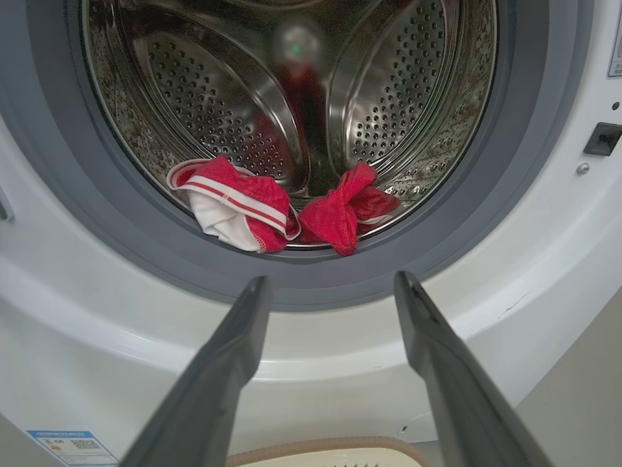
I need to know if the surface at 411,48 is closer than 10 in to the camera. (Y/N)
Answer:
N.
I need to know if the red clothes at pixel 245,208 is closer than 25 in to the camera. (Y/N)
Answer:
Y.
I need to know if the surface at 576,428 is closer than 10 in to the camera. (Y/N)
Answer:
N.
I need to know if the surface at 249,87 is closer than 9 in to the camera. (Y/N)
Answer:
N.
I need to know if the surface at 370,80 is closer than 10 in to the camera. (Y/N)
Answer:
N.
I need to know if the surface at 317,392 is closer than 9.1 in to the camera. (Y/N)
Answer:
N.
